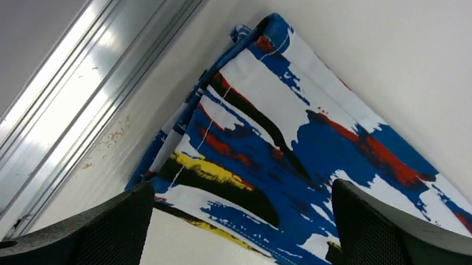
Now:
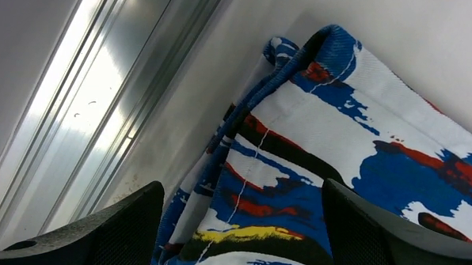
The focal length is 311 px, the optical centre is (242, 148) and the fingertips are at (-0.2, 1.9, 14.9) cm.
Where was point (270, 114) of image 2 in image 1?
[232, 74]
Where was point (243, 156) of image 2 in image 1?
[212, 102]
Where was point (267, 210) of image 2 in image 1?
[226, 149]
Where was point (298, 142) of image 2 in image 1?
[252, 101]
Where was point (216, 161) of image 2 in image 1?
[191, 107]
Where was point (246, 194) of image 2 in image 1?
[212, 131]
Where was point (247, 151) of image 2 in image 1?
[214, 99]
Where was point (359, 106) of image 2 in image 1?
[294, 78]
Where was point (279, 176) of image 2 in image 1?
[236, 123]
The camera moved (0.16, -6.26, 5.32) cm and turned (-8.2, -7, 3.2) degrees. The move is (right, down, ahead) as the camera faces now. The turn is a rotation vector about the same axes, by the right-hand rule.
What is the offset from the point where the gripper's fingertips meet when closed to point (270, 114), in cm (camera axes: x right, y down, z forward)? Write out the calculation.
Same point in image 1: (232, 74)
Lens distortion: small
With the camera's turn undone = (232, 74) rotated by (8.2, 7, -3.2) degrees = (265, 24)
Parallax in y = 24 − 114 = -90 px
Pixels from centre = 24 − 148 = -124 px
Depth = (focal length × move down − pixels from centre × move ahead) / parallax = (311 × (-6.26) − (-124) × 5.32) / (-90) = (-1946.86 − (-659.68)) / (-90) = -1287.18 / (-90) = 14.3 cm
Right of the camera = (x − centre x) × depth / focal length = (270 − 242) × 14.3 / 311 = 1.3 cm
Down from the camera = (y − centre y) × depth / focal length = (114 − 148) × 14.3 / 311 = -1.6 cm
Offset = (right, down, depth) − fingertips = (1.3, -1.6, 14.3) − (-0.2, 1.9, 14.9) = (1.5, -3.5, -0.6) cm
If I closed now, would that point be between the fingertips? no
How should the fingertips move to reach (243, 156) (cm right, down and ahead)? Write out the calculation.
Same point in image 1: (212, 102)
Lens distortion: small
With the camera's turn undone = (212, 102) rotated by (8.2, 7, -3.2) degrees = (246, 56)
Parallax in y = 56 − 156 = -100 px
Pixels from centre = 56 − 148 = -92 px
Depth = (focal length × move down − pixels from centre × move ahead) / parallax = (311 × (-6.26) − (-92) × 5.32) / (-100) = (-1946.86 − (-489.44)) / (-100) = -1457.42 / (-100) = 14.6 cm
Right of the camera = (x − centre x) × depth / focal length = (243 − 242) × 14.6 / 311 = 0.0 cm
Down from the camera = (y − centre y) × depth / focal length = (156 − 148) × 14.6 / 311 = 0.4 cm
Offset = (right, down, depth) − fingertips = (0.0, 0.4, 14.6) − (-0.2, 1.9, 14.9) = (0.2, -1.5, -0.3) cm
If I closed now, would that point be between the fingertips? maybe
